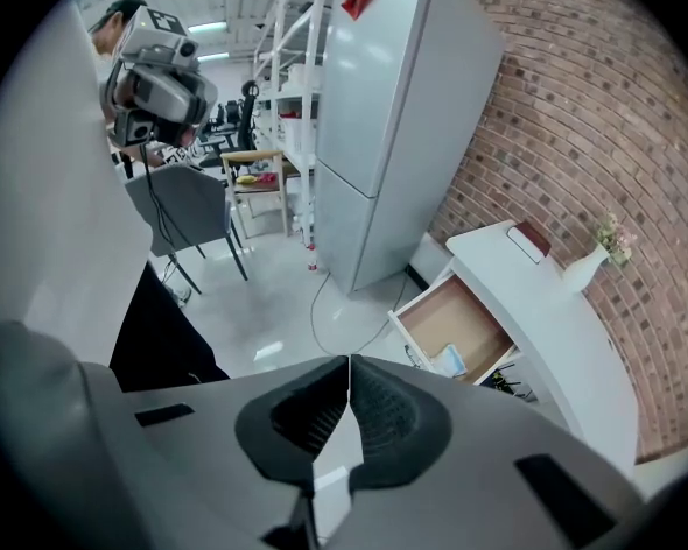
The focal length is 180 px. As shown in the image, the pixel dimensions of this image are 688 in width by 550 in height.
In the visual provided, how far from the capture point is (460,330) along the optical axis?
0.566 meters

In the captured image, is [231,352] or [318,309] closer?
[231,352]

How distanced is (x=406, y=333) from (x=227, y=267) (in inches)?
53.06

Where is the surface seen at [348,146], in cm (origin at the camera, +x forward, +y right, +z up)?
(64.9, 1.6, 54.8)

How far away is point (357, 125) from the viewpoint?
0.551 meters

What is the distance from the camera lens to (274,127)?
4.605 ft

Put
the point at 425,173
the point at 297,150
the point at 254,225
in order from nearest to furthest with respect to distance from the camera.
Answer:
the point at 425,173 → the point at 297,150 → the point at 254,225

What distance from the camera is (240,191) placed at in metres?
1.114

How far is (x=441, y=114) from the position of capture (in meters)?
0.483

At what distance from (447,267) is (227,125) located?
5475 mm

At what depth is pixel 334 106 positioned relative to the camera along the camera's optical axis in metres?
0.612

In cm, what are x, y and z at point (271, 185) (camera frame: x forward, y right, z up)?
(120.6, -55.9, 67.6)

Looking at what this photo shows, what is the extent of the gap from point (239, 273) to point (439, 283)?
130.2cm

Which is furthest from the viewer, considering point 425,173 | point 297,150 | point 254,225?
point 254,225

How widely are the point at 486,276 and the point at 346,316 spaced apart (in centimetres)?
90.0

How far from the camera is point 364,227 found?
793 mm

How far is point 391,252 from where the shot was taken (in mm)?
1124

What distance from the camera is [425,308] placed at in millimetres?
629

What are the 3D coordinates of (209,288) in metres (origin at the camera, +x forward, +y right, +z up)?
(1.116, -0.980, -0.105)

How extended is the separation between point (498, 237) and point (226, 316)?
1.488 m

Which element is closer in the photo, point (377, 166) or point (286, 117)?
point (377, 166)

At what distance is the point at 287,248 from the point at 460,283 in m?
1.278

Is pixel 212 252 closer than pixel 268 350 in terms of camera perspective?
No
